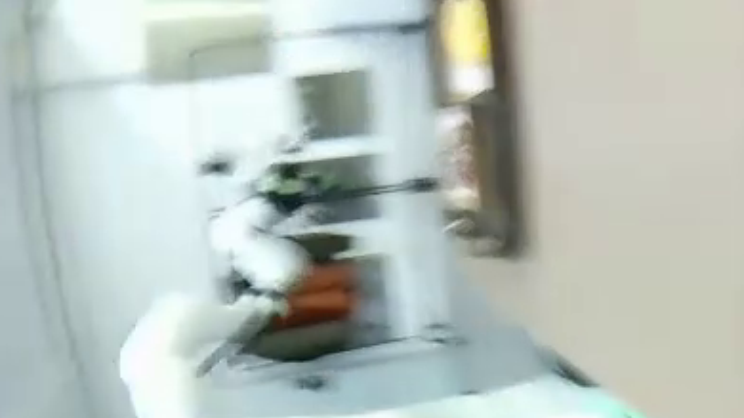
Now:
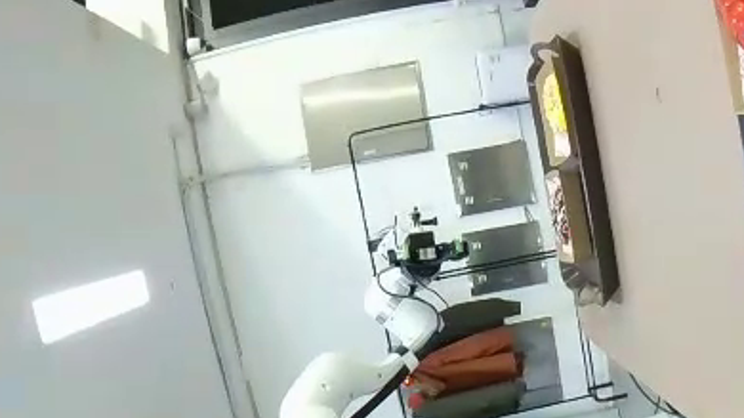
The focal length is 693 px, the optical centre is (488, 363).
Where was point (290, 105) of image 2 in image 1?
[133, 17]
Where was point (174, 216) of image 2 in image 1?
[4, 132]
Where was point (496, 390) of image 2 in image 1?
[325, 327]
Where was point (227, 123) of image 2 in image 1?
[64, 32]
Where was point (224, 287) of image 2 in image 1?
[49, 209]
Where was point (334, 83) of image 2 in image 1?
out of view
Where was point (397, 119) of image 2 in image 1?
[243, 38]
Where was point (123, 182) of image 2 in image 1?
out of view
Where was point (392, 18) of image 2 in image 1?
out of view
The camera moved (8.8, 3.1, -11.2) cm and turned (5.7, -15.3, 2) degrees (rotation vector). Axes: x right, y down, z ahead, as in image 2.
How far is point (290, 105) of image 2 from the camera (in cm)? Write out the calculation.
Match in image 1: (133, 17)
Lens distortion: too large to triangulate
Depth ≈ 397.7 cm
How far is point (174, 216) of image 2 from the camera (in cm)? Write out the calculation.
Match in image 1: (4, 132)
Lens distortion: too large to triangulate
Depth ≈ 353.1 cm
